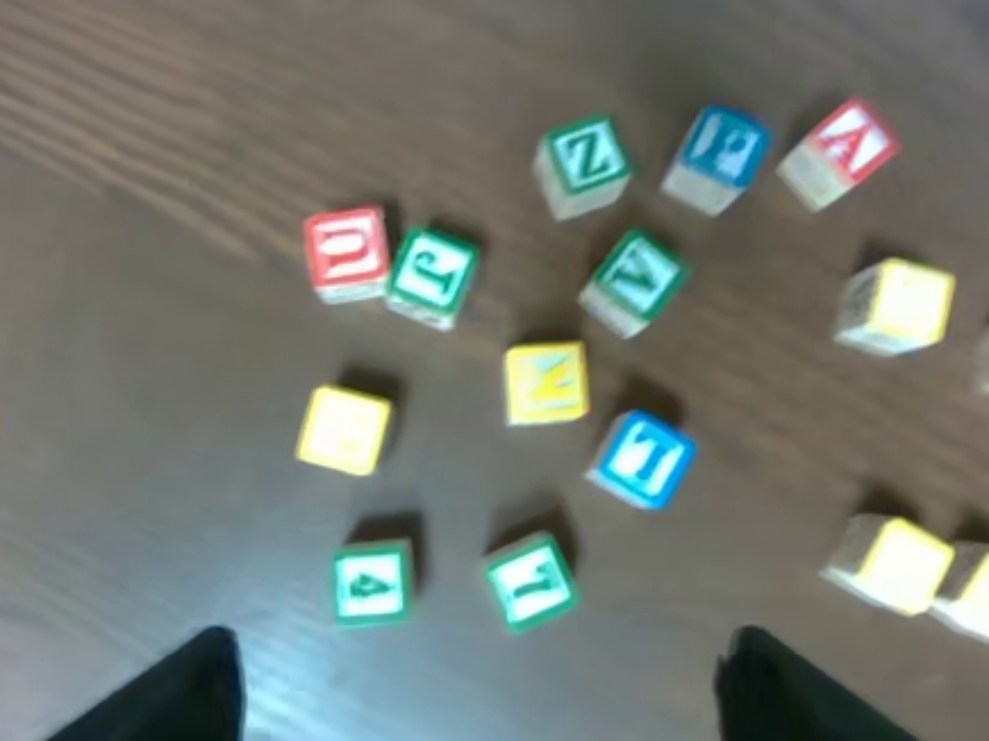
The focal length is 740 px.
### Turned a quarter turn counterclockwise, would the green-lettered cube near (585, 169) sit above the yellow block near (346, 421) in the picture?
yes

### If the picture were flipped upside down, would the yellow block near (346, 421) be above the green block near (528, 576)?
no

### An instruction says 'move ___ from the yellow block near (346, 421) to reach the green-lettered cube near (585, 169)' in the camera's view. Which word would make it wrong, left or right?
left

